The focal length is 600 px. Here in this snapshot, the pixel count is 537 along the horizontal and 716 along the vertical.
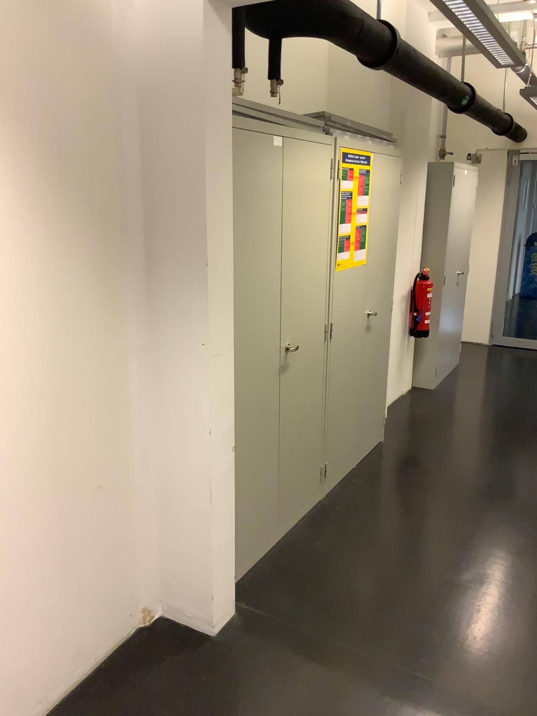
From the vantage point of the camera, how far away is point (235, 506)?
2.48 meters

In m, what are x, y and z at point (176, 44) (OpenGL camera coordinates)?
(-0.28, 0.92, -1.80)

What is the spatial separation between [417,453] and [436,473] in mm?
294

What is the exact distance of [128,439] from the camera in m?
2.16

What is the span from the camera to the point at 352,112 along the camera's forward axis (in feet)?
11.9

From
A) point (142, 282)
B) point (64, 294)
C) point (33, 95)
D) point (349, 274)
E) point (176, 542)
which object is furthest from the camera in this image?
point (349, 274)

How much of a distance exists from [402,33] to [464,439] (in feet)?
9.21

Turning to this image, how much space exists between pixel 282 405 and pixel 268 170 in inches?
41.7

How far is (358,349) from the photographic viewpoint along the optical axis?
351 centimetres

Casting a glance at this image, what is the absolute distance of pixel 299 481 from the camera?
120 inches

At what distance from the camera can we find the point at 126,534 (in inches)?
87.0

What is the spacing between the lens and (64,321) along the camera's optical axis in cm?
179

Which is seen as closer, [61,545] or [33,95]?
[33,95]

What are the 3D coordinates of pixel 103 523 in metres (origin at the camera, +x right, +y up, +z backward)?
(-0.58, -0.61, -2.09)

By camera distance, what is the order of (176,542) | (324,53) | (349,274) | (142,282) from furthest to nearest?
(324,53) > (349,274) > (176,542) > (142,282)

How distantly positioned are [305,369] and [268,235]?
2.51 feet

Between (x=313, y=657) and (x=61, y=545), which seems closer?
(x=61, y=545)

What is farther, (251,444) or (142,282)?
(251,444)

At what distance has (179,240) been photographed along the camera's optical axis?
1938 millimetres

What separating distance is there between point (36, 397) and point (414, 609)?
169 cm

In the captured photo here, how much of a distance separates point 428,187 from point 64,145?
359 cm

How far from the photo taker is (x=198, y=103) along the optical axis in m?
1.81

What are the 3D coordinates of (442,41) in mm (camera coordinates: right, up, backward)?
(1184, 2091, -4039)
